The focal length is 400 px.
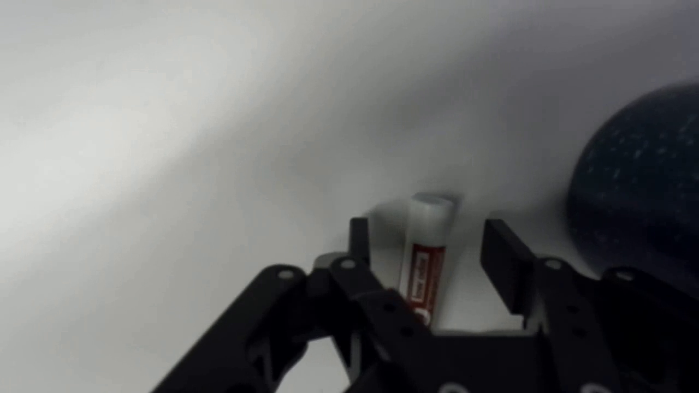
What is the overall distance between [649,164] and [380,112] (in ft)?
0.32

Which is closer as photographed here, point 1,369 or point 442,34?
point 442,34

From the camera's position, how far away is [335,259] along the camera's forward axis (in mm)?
128

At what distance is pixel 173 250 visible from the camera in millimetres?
179

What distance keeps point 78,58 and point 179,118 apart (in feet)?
0.14

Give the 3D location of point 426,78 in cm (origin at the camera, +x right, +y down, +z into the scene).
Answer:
(3.1, -5.0, 16.7)

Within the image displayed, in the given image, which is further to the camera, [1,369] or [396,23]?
[1,369]

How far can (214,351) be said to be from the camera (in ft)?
0.29

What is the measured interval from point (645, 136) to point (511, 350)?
0.10 metres

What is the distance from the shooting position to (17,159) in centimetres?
16.7

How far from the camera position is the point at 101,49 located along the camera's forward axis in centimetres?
16.0

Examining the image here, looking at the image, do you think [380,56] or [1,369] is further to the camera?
[1,369]

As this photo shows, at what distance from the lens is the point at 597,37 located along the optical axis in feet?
0.55

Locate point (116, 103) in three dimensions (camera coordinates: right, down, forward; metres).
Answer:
(-0.096, -0.039, 0.164)

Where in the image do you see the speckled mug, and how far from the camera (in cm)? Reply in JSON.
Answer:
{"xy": [644, 185], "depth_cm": 13.3}

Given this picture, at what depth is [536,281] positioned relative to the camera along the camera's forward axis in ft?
0.37

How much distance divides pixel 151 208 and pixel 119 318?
2.19 inches

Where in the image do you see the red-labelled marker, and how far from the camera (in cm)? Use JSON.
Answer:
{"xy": [425, 275], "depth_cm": 17.3}

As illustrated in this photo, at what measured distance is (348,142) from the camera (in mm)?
171
